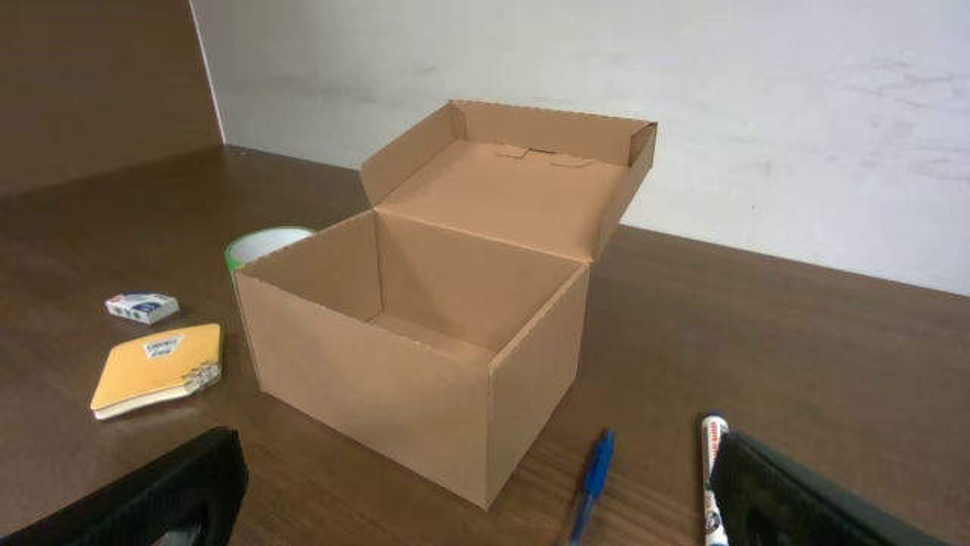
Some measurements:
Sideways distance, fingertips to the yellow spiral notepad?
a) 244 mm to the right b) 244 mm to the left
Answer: b)
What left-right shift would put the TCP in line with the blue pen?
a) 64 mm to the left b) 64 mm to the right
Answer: b)
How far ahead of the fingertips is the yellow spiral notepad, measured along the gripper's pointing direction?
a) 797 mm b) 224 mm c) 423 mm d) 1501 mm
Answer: b)
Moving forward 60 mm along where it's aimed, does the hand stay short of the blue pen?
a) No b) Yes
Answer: b)
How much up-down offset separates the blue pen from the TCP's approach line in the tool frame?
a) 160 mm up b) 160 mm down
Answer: b)
